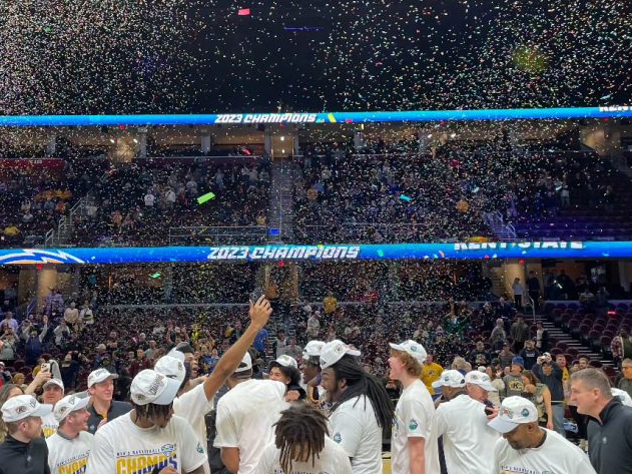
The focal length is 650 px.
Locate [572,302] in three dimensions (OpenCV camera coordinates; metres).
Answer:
(8.50, 2.15, 21.87)

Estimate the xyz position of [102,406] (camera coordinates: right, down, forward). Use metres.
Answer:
(-1.61, 1.27, 4.84)

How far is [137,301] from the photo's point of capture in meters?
22.4

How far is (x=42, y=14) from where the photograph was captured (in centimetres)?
2125

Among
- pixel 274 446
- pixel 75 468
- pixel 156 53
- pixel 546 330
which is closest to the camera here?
pixel 274 446

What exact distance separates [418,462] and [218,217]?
19184 mm

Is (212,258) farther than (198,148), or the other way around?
(198,148)

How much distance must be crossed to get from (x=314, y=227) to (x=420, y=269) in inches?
173

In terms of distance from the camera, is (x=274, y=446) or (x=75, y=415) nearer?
(x=274, y=446)

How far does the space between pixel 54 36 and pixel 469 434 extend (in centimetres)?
2156

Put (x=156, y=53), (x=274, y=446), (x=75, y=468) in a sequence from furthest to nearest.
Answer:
(x=156, y=53) → (x=75, y=468) → (x=274, y=446)

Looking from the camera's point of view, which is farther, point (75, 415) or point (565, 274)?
point (565, 274)

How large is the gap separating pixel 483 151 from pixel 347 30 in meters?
7.11

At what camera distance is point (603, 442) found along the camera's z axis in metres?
3.75

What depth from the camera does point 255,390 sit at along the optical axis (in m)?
4.18

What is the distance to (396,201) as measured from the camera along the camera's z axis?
23.0 meters

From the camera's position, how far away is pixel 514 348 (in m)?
16.5

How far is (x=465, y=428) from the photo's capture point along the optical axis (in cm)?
487

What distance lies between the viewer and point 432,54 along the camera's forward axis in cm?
2509

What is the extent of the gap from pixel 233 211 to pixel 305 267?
10.9ft

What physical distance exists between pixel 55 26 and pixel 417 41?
1325cm

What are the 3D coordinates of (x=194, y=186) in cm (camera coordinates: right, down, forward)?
(-457, -189, 2417)

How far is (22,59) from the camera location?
22568mm
